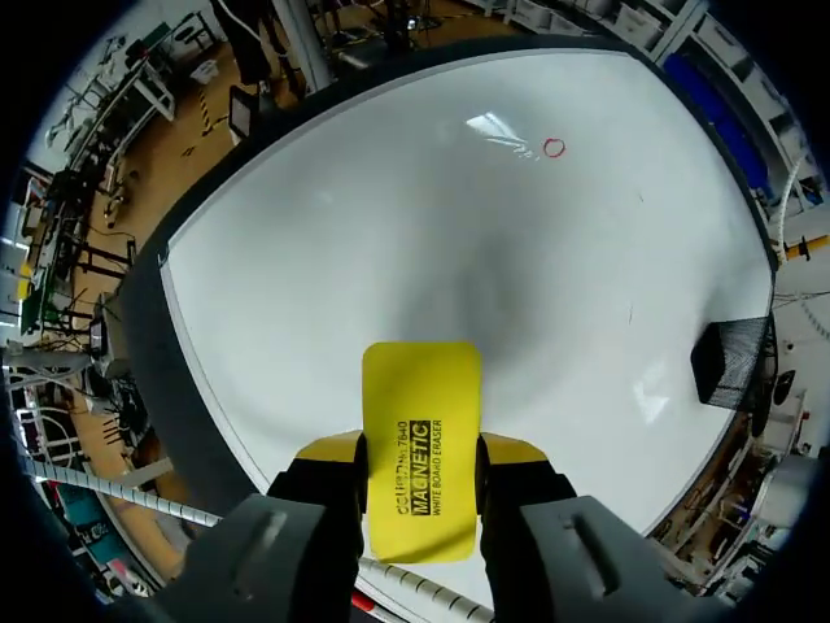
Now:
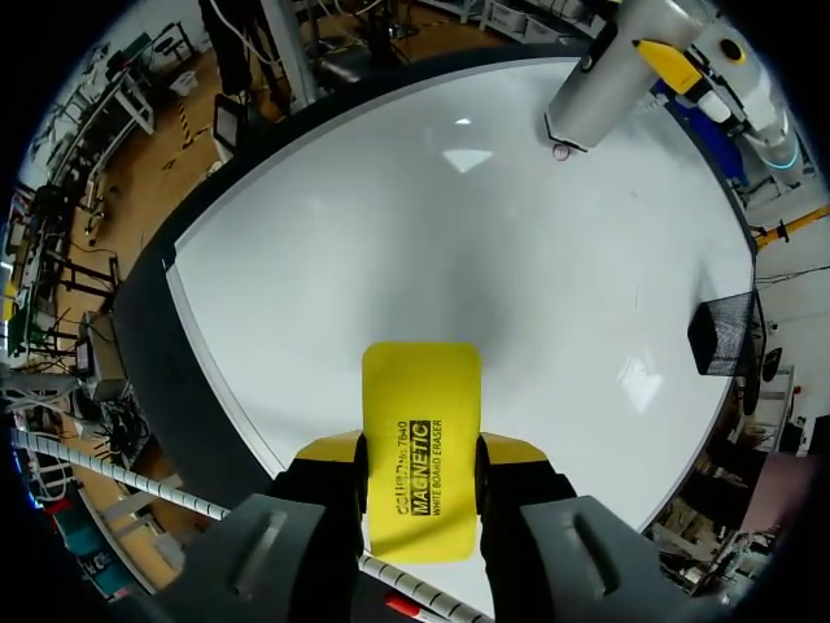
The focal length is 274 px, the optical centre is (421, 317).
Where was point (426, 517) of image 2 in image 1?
moved
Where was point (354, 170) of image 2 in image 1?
[328, 171]
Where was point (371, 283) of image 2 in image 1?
[332, 288]
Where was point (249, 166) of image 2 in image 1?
[235, 167]
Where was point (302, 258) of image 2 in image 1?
[272, 261]
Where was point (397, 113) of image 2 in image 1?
[379, 109]
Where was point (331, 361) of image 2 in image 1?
[292, 363]
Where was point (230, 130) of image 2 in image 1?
[243, 120]
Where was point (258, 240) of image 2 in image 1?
[237, 242]
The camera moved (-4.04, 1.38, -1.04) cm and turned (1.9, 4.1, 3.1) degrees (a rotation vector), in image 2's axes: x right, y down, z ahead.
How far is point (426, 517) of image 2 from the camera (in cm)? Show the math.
In image 1: it moved, so can't triangulate
Depth ≈ 8.6 cm
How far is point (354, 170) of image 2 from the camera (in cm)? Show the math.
In image 1: (328, 171)
Lens distortion: too large to triangulate
Depth ≈ 19.9 cm
